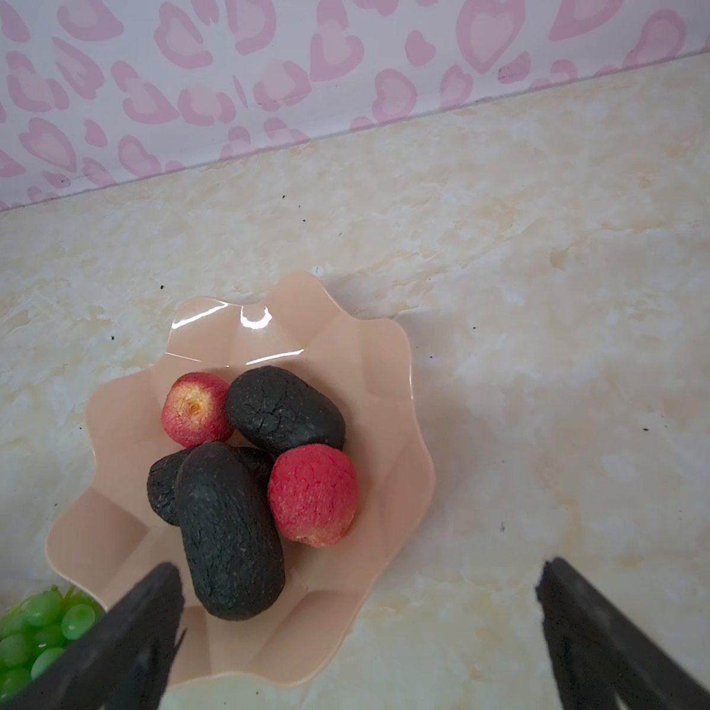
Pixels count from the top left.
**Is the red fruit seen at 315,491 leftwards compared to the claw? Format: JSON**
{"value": true}

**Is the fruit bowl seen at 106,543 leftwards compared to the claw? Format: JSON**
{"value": true}

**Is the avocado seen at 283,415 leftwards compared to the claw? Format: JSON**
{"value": true}

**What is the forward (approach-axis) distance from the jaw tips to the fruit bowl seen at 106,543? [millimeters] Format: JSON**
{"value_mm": 119}

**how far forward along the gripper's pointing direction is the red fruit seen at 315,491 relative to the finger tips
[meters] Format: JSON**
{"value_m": 0.105}

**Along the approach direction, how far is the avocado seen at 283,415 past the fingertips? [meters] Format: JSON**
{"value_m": 0.161}

